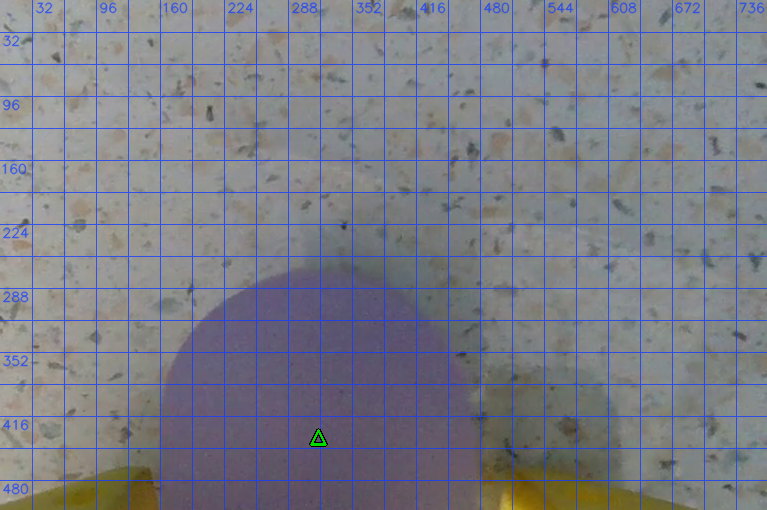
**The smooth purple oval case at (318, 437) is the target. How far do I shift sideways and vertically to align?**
Left by 0.002 m / up by 0.022 m.

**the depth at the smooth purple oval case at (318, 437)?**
0.073 m.

